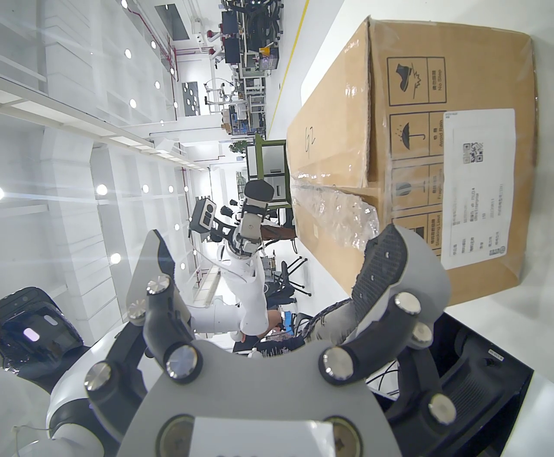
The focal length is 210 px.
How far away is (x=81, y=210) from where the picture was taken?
14.156 feet

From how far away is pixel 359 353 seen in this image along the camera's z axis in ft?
0.187

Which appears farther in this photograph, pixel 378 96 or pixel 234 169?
pixel 234 169

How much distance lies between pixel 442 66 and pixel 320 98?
0.382 feet

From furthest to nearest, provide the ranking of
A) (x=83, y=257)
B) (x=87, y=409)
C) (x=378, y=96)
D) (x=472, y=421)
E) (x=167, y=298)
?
(x=83, y=257) → (x=472, y=421) → (x=87, y=409) → (x=378, y=96) → (x=167, y=298)

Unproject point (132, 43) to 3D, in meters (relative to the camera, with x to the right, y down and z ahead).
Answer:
(-3.653, -4.777, 5.122)

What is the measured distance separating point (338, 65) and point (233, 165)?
279.65 inches

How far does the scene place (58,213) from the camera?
3.912 metres

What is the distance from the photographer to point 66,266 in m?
3.919

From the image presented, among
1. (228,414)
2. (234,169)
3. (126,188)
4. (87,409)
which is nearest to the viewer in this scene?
(228,414)

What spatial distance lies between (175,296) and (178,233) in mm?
7498

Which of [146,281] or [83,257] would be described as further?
[83,257]

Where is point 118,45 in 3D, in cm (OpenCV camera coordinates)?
(-372.7, -437.2, 469.7)

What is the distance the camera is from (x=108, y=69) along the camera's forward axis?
177.68 inches

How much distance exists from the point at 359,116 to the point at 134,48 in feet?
25.510

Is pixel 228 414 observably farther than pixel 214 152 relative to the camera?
No

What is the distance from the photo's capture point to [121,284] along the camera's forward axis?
15.607ft

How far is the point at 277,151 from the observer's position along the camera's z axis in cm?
218.1

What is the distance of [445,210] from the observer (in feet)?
0.510

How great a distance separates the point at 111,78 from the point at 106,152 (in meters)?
1.722

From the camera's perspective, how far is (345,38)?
447 millimetres

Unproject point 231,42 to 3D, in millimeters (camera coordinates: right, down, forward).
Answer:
(-882, -4172, 4565)

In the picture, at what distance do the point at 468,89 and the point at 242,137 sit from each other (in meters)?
7.045
